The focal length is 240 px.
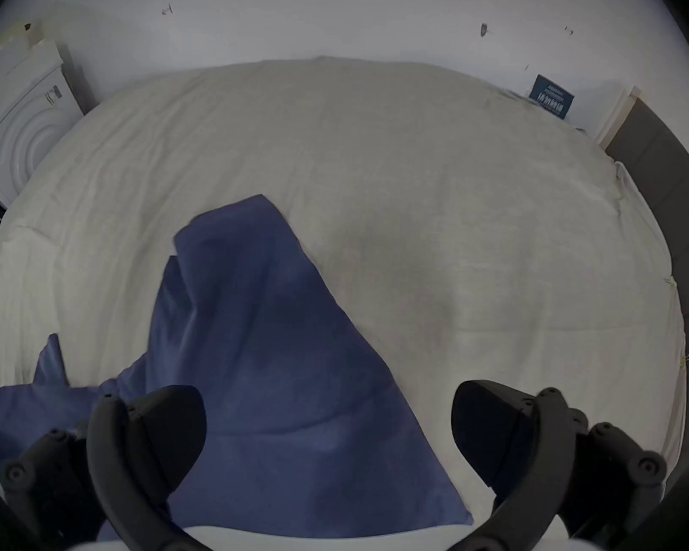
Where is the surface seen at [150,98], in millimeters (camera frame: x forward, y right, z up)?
(392, -525, 486)

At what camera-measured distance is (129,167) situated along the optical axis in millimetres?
256

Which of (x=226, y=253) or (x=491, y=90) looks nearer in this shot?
(x=226, y=253)

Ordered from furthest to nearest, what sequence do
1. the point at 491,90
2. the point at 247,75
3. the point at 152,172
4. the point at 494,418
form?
1. the point at 491,90
2. the point at 247,75
3. the point at 152,172
4. the point at 494,418

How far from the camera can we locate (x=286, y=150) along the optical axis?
0.27 m

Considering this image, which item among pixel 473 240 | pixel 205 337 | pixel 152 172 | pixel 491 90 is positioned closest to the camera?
pixel 205 337

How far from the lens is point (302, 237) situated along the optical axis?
8.38 inches

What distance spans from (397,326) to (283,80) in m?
0.52

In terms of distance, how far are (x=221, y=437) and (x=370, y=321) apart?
0.14 metres

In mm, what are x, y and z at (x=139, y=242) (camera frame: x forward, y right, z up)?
(201, -224, 35)

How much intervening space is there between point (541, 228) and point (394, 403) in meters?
0.27

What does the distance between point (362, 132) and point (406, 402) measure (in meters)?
0.32

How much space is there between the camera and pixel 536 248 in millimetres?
224

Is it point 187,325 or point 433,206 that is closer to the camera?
point 187,325

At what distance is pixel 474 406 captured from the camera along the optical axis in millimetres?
75

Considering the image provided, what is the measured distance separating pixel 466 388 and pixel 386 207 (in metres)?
0.19

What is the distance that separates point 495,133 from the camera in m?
0.33

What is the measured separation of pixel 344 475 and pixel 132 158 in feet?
1.65

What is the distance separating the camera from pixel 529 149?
1.050 feet

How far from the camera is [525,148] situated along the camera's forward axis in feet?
1.05

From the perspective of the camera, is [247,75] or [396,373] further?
[247,75]

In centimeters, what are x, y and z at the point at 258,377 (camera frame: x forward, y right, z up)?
(15.4, -5.9, -7.2)

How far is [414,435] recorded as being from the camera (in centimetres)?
13.8
